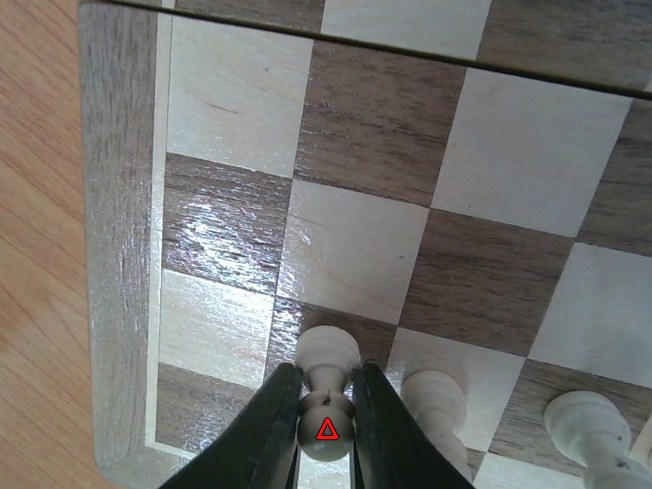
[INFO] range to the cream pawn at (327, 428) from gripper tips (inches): 0.8
